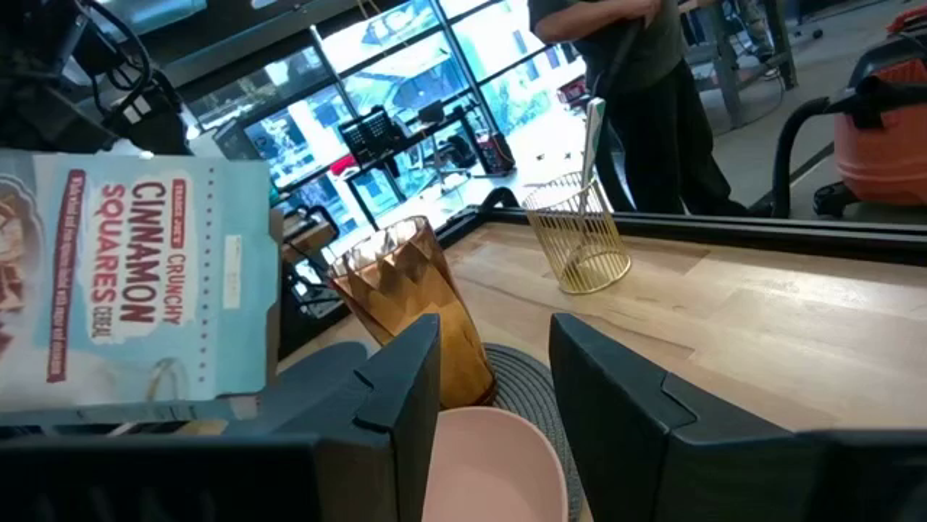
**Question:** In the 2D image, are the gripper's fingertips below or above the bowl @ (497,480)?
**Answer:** above

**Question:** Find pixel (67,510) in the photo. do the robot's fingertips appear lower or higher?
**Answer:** higher

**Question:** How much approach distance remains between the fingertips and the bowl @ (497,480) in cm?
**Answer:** roughly 14.2 cm

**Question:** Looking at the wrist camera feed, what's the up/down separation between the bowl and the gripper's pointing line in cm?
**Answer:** down by 18.8 cm

